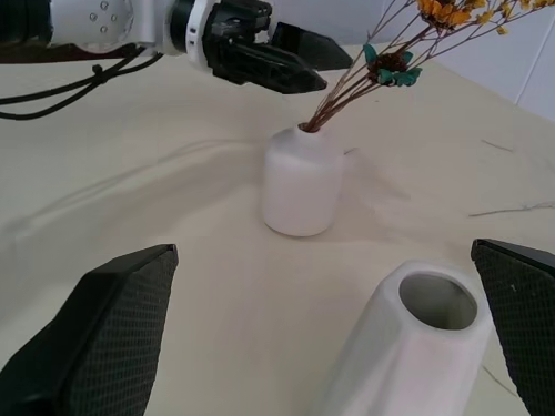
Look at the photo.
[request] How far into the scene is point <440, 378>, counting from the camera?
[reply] Roughly 160 millimetres.
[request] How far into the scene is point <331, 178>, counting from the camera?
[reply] Roughly 359 millimetres.
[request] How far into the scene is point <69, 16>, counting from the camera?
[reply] Roughly 299 millimetres.
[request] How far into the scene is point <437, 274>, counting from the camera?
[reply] Roughly 180 millimetres.
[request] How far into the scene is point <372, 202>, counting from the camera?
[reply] Roughly 450 millimetres.
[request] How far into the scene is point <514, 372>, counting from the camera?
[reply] Roughly 82 millimetres.
